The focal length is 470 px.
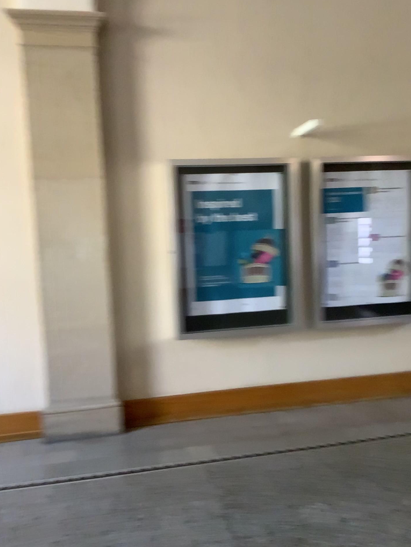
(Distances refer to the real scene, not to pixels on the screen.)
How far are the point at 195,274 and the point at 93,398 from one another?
4.27 feet

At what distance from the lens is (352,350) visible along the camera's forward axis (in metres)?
4.39

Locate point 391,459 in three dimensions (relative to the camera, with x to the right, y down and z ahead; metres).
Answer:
(1.27, 1.27, 3.20)

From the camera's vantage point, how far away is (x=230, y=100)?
12.9 ft

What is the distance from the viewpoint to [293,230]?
413cm

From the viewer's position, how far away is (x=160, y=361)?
4007 millimetres

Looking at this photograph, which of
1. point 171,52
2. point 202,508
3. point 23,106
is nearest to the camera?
point 202,508

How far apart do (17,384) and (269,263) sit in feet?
7.60

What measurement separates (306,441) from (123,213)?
2288 millimetres

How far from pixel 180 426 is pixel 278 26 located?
137 inches

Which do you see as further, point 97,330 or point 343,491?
point 97,330

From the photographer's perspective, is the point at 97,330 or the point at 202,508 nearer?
the point at 202,508

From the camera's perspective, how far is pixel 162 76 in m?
3.80

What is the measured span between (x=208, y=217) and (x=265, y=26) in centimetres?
171

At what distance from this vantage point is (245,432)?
12.1ft

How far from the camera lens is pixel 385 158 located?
414 centimetres

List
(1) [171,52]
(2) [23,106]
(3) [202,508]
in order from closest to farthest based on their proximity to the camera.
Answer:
1. (3) [202,508]
2. (2) [23,106]
3. (1) [171,52]

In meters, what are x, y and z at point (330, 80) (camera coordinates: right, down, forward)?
(1.11, -1.71, 4.11)

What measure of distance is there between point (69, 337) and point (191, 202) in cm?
147

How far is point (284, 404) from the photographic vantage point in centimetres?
422

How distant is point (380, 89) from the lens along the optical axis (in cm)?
421

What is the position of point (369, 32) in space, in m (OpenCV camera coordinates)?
(1.47, -2.16, 4.15)

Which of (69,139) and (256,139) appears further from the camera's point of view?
(256,139)
